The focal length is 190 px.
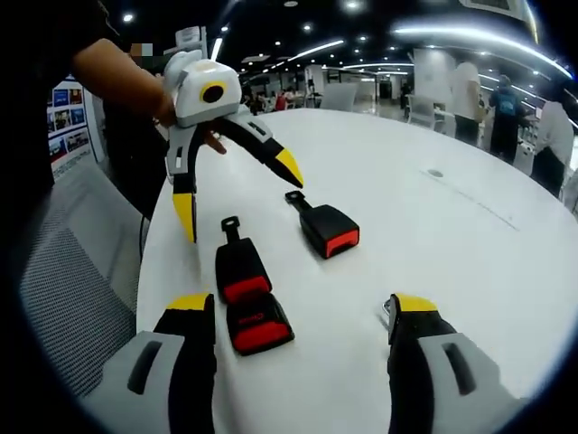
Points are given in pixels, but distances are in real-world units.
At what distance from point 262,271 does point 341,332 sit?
93 mm

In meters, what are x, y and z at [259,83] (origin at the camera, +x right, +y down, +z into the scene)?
(-1.253, -4.610, 5.582)

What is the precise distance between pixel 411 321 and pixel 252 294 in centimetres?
13.5

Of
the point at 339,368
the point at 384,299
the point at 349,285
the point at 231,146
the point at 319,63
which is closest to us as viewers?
the point at 339,368

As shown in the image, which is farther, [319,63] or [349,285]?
[319,63]

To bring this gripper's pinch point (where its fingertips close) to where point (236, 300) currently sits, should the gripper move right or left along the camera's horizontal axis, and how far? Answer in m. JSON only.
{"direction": "left", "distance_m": 0.058}

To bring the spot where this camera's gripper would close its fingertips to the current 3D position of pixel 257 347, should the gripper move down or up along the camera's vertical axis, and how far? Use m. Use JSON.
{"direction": "down", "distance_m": 0.046}

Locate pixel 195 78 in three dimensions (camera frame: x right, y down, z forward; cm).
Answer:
(-9.6, -13.0, 13.1)

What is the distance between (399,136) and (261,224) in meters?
0.701

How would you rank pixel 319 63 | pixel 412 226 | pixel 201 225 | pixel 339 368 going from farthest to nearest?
pixel 319 63 > pixel 201 225 > pixel 412 226 > pixel 339 368

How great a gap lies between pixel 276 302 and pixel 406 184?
33.3 cm

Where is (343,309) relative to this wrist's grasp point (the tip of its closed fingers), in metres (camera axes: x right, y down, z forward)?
(0.042, 0.029, 0.034)

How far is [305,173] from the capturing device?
41.4 centimetres

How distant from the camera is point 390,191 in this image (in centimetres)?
32.0

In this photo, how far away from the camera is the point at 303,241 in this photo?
240 mm

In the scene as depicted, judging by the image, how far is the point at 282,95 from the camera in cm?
469.2

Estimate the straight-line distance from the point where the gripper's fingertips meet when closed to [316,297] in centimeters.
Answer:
5.6

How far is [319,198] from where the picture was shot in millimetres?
321

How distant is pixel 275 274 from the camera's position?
202 mm

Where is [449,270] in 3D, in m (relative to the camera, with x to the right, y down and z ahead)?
(0.186, 0.069, 0.166)

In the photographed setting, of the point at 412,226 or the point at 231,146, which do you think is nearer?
the point at 412,226

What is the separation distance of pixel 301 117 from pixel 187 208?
1163 millimetres

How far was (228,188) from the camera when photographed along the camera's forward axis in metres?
0.395

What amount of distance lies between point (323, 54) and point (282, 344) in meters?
7.396

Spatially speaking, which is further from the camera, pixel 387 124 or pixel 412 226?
pixel 387 124

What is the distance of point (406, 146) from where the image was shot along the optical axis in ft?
1.774

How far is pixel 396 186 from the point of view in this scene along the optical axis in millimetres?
332
